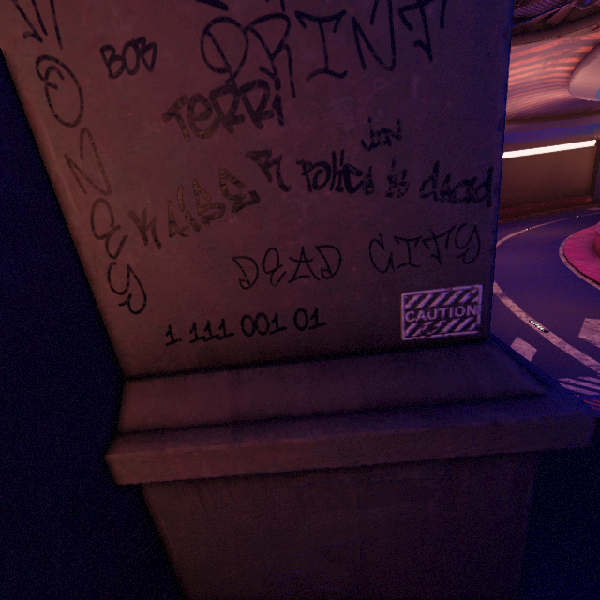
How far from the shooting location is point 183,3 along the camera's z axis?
261 cm

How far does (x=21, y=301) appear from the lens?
2664mm

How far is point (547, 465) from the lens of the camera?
273 inches

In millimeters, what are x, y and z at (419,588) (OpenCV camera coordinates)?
(1760, 4245, 4418)

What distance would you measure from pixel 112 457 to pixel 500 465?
15.0 feet

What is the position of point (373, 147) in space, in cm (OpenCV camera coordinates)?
(72, -149, 294)

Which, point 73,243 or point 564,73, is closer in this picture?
point 73,243

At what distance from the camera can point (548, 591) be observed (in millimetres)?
4898

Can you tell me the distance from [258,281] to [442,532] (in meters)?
4.15

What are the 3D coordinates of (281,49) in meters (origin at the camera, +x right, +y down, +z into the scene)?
(-0.16, -2.26, 2.70)

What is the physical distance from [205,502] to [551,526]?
21.5ft

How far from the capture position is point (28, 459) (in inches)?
101

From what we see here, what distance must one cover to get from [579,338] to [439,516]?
11.9 metres

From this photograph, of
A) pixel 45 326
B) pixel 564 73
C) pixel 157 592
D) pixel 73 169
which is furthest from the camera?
pixel 564 73

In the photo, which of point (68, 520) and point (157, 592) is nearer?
point (68, 520)

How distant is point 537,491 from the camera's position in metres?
6.40

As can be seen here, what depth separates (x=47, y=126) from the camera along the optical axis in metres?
2.96

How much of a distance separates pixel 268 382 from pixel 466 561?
3.83 m

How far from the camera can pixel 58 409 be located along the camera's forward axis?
114 inches

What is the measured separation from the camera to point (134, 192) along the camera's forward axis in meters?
3.14

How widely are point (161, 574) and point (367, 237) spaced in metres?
5.27

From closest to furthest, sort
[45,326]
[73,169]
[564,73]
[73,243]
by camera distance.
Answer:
[45,326]
[73,169]
[73,243]
[564,73]

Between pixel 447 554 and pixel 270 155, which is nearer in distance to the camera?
pixel 270 155
